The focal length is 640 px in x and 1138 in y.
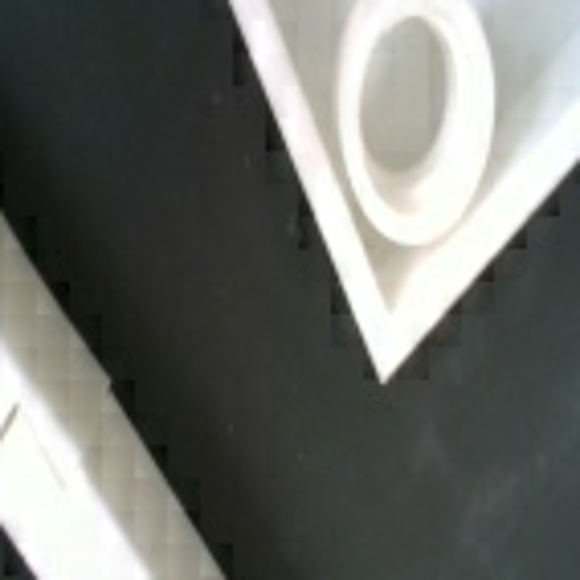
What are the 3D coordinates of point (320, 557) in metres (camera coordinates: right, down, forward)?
(0.009, 0.043, 0.181)

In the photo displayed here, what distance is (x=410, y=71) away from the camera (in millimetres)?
162

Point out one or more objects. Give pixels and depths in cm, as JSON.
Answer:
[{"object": "corner socket", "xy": [422, 104], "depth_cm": 16.3}]

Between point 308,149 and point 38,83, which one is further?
point 38,83

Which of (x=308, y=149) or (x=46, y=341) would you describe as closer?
(x=308, y=149)

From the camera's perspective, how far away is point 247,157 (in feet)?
0.55

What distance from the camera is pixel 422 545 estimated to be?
18.0 centimetres

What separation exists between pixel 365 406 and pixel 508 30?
0.06 meters

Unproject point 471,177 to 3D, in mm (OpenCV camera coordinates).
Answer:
(40, -14, 143)

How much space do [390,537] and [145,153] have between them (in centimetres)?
8.9

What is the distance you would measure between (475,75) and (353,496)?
0.07m

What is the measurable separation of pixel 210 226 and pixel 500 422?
0.08 metres

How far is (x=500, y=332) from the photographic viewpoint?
17.3 centimetres

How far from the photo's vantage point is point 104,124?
165 mm

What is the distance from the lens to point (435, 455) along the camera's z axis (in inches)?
6.94

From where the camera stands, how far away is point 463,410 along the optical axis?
0.575 ft

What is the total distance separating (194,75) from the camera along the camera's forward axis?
0.16 m
